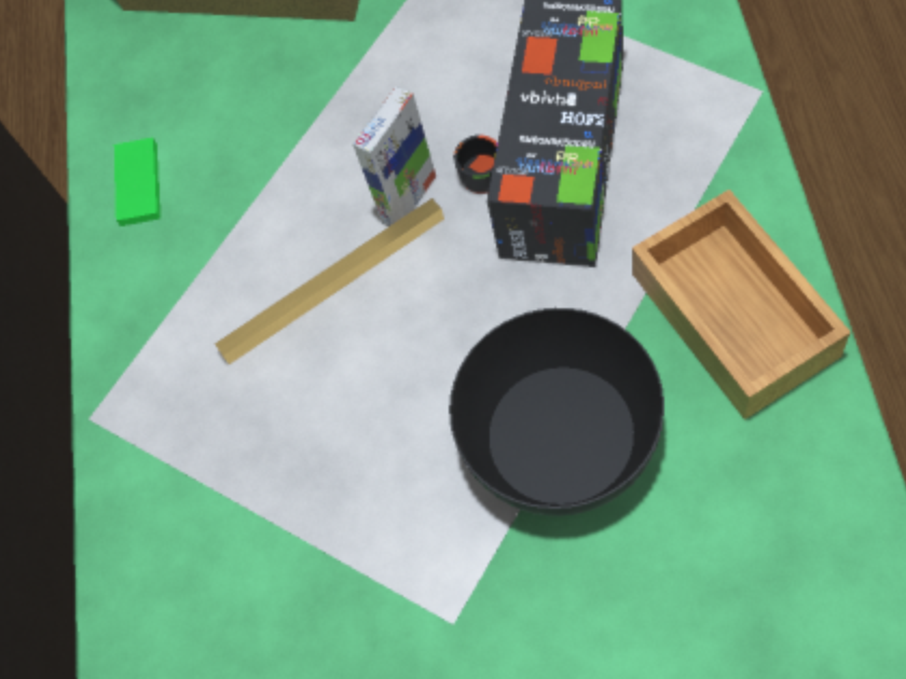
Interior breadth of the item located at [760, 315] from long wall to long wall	6 cm
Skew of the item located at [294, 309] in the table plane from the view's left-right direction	35 deg
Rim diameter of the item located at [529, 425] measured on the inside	12 cm
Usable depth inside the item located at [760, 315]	3 cm
